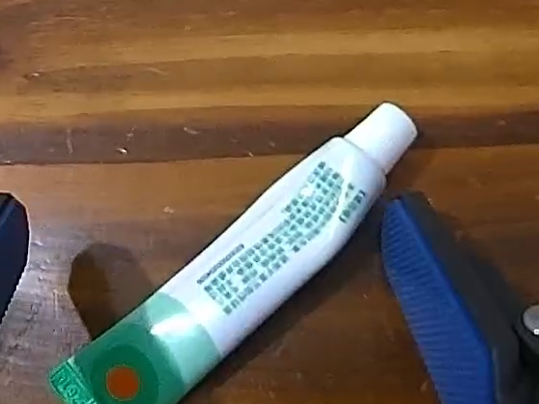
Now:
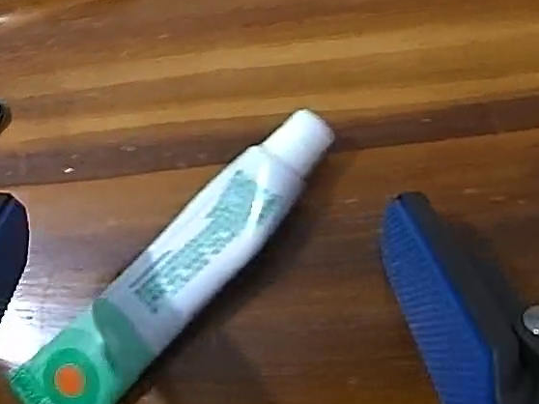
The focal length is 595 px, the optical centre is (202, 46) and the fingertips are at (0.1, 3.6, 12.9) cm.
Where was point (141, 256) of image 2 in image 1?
[209, 249]
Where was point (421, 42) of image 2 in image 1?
[494, 44]
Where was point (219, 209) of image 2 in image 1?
[299, 202]
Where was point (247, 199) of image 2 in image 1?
[330, 194]
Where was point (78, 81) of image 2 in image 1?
[136, 54]
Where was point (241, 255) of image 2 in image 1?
[322, 254]
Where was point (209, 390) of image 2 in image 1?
[261, 396]
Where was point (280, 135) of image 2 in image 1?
[365, 128]
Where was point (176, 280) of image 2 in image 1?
[252, 278]
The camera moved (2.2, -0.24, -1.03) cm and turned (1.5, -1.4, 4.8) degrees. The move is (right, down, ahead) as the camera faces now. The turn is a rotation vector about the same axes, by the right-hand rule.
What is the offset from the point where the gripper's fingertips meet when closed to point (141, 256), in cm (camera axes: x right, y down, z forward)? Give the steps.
Match in image 1: (209, 249)
Lens distortion: small
Corrected for the turn = (209, 249) rotated by (-1.5, 1.4, -4.8) degrees = (241, 265)
Disparity in x = 241 - 141 = 100 px
Pixels from centre = 241 - 202 = 39 px
Depth = (focal length * move right - pixels from centre * move ahead) / disparity = (595 * 2.2 - 39 * (-1.03)) / 100 = (1309 - (-40.17)) / 100 = 1349.17 / 100 = 13.5 cm
Right of the camera: about -1.4 cm
Down from the camera: about 5.0 cm
From the fingertips = (right, down, depth) - fingertips = (-1.4, 5.0, 13.5) - (0.1, 3.6, 12.9) = (-1.5, 1.4, 0.6) cm
Between the fingers? maybe
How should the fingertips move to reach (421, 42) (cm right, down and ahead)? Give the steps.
Match in image 1: (494, 44)
Lens distortion: too large to triangulate
Estimated depth: about 15.3 cm
Right of the camera: about 5.9 cm
Down from the camera: about -0.1 cm
From the fingertips = (right, down, depth) - fingertips = (5.9, -0.1, 15.3) - (0.1, 3.6, 12.9) = (5.8, -3.7, 2.4) cm
Between the fingers? no
